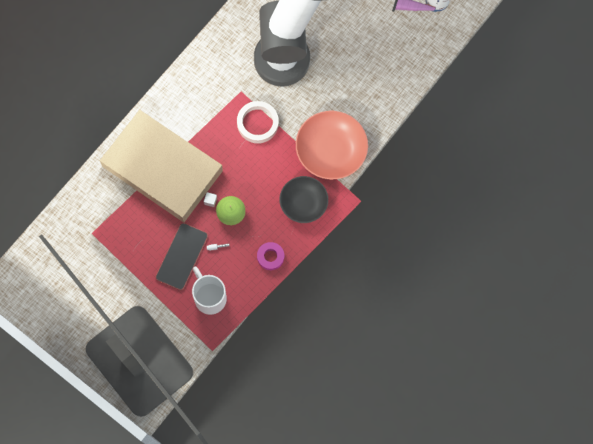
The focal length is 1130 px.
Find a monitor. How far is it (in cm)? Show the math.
Location: (147, 347)
Endpoints: (93, 363), (152, 317)
Size in pixels = √((152 − 93)² + (363 − 317)²) = 75 px
Physical size ≈ 17.0 cm
Depth = focal length × physical size / size in pixels = 1130 × 17.0 / 75 = 256.1 cm
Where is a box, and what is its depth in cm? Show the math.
Location: (161, 166)
Endpoints: (119, 136), (203, 194)
Size in pixels = √((203 − 119)² + (194 − 136)²) = 102 px
Physical size ≈ 25.1 cm
Depth = focal length × physical size / size in pixels = 1130 × 25.1 / 102 = 278.1 cm
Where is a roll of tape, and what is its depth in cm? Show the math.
Location: (270, 248)
Endpoints: (270, 242), (270, 269)
Size in pixels = 269 − 242 = 27 px
Physical size ≈ 6.6 cm
Depth = focal length × physical size / size in pixels = 1130 × 6.6 / 27 = 276.2 cm
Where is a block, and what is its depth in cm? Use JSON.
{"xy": [210, 200], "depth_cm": 270.5}
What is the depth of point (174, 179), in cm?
269.1
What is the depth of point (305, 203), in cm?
273.1
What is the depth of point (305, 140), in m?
2.761
